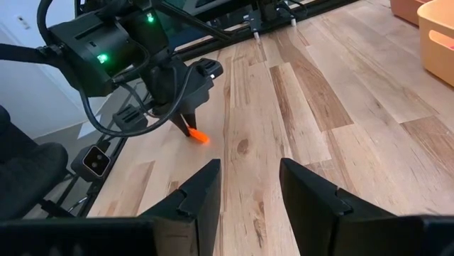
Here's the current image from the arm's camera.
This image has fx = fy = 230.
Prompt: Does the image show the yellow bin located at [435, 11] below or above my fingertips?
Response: above

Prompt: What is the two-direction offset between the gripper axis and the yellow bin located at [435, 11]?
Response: 10.5in right; 3.7in up

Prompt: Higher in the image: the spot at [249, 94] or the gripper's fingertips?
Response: the spot at [249, 94]

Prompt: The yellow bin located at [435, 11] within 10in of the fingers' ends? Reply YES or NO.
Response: NO

